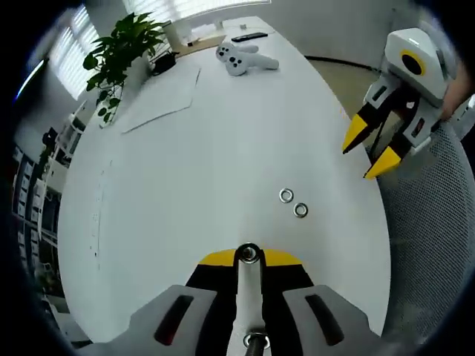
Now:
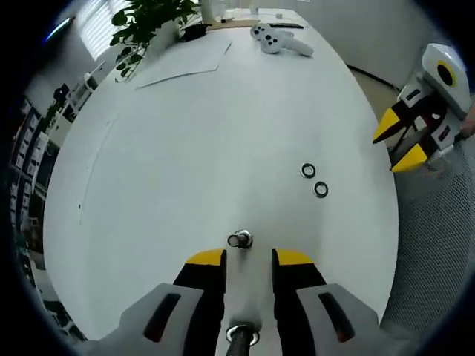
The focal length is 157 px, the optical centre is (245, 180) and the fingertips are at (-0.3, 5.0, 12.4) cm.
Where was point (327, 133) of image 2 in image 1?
[301, 152]
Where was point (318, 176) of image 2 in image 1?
[296, 198]
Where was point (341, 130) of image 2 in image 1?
[313, 146]
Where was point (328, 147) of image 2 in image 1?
[303, 167]
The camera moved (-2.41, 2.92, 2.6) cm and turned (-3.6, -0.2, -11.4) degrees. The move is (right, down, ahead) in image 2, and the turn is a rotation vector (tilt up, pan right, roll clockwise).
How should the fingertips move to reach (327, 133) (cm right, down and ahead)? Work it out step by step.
Same point in image 1: (301, 152)
Lens distortion: too large to triangulate
Depth by eye ≈ 19.9 cm
Right of the camera ≈ 11.9 cm
Down from the camera ≈ -6.7 cm
Offset = (right, down, depth) − fingertips = (11.9, -6.7, 19.9) − (-0.3, 5.0, 12.4) = (12.2, -11.7, 7.5) cm
Is that point where the fingertips would close? no
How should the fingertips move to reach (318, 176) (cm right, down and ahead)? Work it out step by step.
Same point in image 1: (296, 198)
Lens distortion: too large to triangulate
Depth by eye ≈ 17.9 cm
Right of the camera ≈ 8.9 cm
Down from the camera ≈ -0.5 cm
Offset = (right, down, depth) − fingertips = (8.9, -0.5, 17.9) − (-0.3, 5.0, 12.4) = (9.2, -5.5, 5.5) cm
Is that point where the fingertips would close? no
